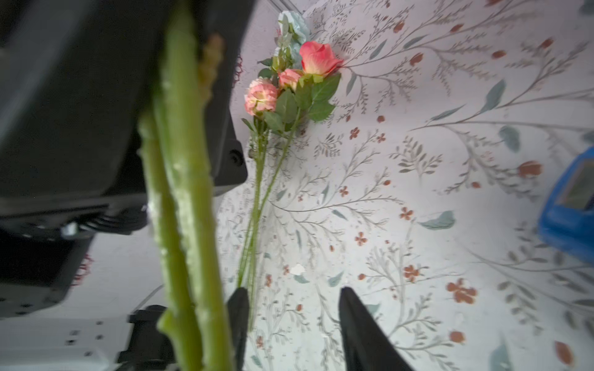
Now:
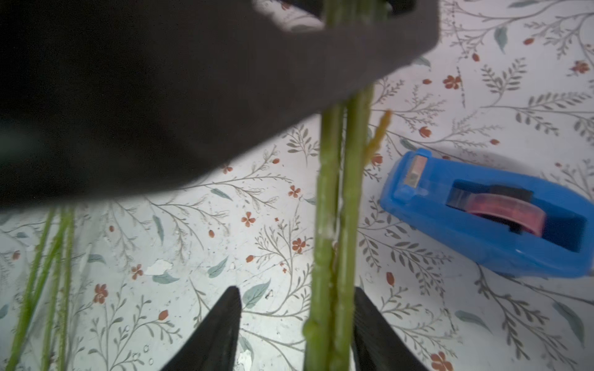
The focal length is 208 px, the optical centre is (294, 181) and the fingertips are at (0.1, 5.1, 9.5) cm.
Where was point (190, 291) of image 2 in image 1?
[316, 294]
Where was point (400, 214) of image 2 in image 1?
[581, 253]
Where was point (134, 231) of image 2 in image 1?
[285, 240]
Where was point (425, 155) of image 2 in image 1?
out of view
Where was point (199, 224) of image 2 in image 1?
[323, 239]
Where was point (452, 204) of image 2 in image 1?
out of view
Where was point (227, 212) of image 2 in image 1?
[343, 231]
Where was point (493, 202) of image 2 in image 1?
out of view
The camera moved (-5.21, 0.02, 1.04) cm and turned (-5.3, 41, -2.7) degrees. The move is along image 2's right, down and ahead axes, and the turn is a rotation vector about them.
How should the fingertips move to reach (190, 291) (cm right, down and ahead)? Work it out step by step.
Match in image 1: (316, 294)
Lens distortion: small
Without the rotation = (316, 294) rotated by (5.3, -41, 2.7) degrees = (145, 288)
Shift in x = 145 - 190 = -45 px
Pixels from centre = 145 - 294 = -149 px
Depth = (focal length * move right - pixels from centre * move ahead) / shift = (208 * (-5.21) - (-149) * 1.04) / (-45) = (-1083.68 - (-154.96)) / (-45) = -928.72 / (-45) = 20.6 cm
Right of the camera ≈ -10.3 cm
Down from the camera ≈ 10.2 cm
From the fingertips = (right, down, depth) - fingertips = (-10.3, 10.2, 20.6) - (0.1, 5.1, 9.5) = (-10.4, 5.1, 11.1) cm
Between the fingers? no
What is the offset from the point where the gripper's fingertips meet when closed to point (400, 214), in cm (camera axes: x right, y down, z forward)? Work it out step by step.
Match in image 1: (581, 253)
Lens distortion: small
Without the rotation = (581, 253) rotated by (5.3, -41, 2.7) degrees = (339, 213)
Shift in x = 339 - 400 = -61 px
Pixels from centre = 339 - 294 = 45 px
Depth = (focal length * move right - pixels from centre * move ahead) / shift = (208 * (-5.21) - 45 * 1.04) / (-61) = (-1083.68 - 46.8) / (-61) = -1130.48 / (-61) = 18.5 cm
Right of the camera ≈ 9.4 cm
Down from the camera ≈ 2.7 cm
From the fingertips = (right, down, depth) - fingertips = (9.4, 2.7, 18.5) - (0.1, 5.1, 9.5) = (9.3, -2.4, 9.0) cm
Between the fingers? no
